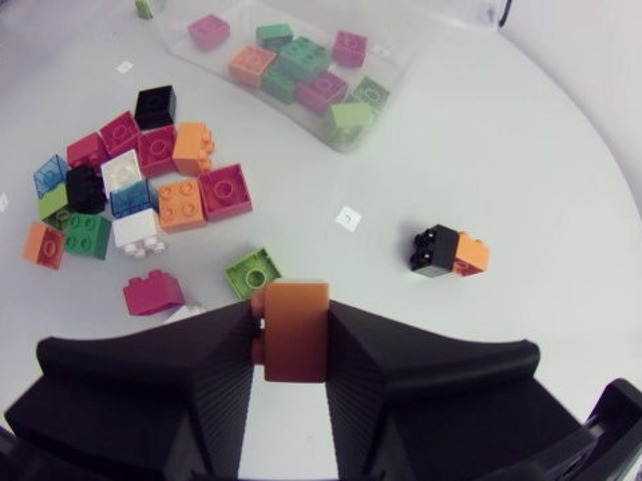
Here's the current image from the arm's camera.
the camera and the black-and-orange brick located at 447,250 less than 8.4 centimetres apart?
nope
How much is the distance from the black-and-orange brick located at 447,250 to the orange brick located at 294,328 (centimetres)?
around 15.4 centimetres
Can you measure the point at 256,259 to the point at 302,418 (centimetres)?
around 12.0 centimetres
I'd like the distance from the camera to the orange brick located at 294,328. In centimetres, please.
around 8.8 centimetres
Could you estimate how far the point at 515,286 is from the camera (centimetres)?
around 24.4 centimetres
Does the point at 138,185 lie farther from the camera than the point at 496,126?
nope
